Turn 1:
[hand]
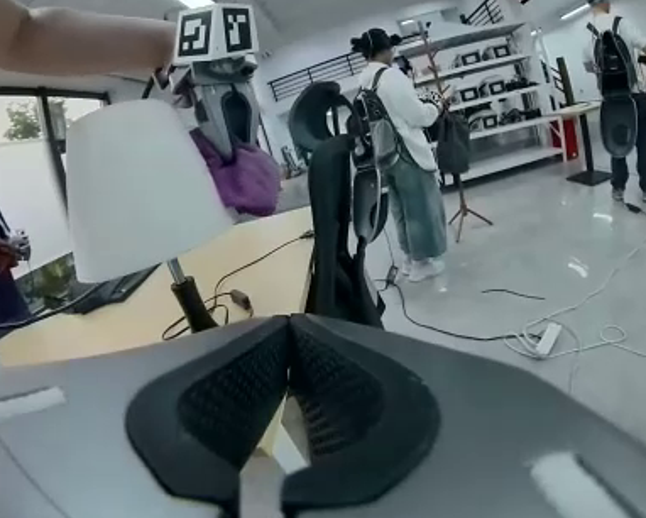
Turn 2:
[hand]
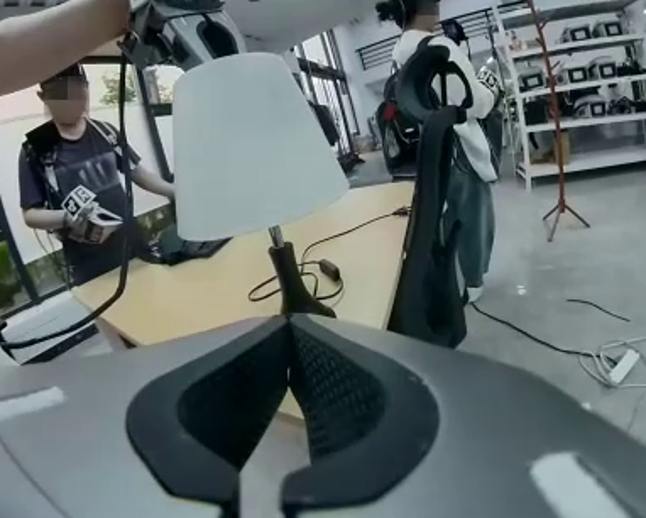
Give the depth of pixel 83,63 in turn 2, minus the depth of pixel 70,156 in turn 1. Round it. 120cm
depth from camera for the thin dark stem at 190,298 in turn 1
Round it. around 32cm
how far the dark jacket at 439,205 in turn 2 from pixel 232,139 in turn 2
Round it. around 42cm
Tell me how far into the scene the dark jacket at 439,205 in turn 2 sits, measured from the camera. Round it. around 48cm
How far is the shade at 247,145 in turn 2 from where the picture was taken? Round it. around 20cm
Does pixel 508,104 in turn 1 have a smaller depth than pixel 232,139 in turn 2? no
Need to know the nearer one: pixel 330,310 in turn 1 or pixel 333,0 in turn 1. pixel 330,310 in turn 1
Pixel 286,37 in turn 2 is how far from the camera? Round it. around 302cm
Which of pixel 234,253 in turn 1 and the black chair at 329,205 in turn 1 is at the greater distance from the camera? pixel 234,253 in turn 1
